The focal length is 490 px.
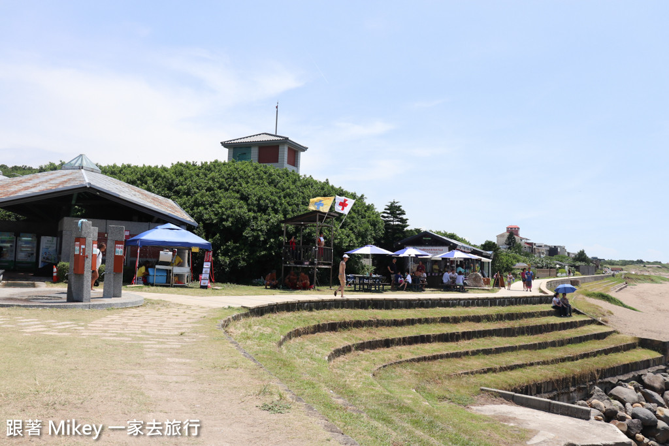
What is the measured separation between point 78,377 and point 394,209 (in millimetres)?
36458

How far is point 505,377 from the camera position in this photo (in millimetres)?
14180

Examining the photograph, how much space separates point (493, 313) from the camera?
20656 mm

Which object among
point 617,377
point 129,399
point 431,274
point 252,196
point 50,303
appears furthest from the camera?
point 431,274

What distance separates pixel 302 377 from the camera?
7.14 m

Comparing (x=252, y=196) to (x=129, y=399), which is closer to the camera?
(x=129, y=399)

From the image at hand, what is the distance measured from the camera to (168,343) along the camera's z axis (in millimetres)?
7766

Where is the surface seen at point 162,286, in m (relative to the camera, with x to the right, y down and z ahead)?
(-7.05, 2.62, 20.05)

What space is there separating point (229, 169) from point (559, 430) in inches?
999

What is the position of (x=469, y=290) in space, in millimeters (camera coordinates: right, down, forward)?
(7700, 3878, 27938)

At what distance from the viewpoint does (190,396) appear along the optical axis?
16.8ft

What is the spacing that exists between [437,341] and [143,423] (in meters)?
13.1

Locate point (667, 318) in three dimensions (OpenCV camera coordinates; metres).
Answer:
(22.80, 6.53, 33.53)

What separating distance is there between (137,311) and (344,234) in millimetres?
18501

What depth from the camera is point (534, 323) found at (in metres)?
21.0

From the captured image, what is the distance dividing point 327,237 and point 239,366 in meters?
21.9

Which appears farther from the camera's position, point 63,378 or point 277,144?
point 277,144

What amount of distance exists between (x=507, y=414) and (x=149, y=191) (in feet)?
86.7

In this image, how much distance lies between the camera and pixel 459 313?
19.5 metres

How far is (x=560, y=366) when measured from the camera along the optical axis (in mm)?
16781

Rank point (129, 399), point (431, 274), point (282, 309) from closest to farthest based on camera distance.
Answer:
point (129, 399), point (282, 309), point (431, 274)

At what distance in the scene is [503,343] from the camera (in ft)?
58.2

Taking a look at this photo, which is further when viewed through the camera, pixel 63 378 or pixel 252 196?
pixel 252 196
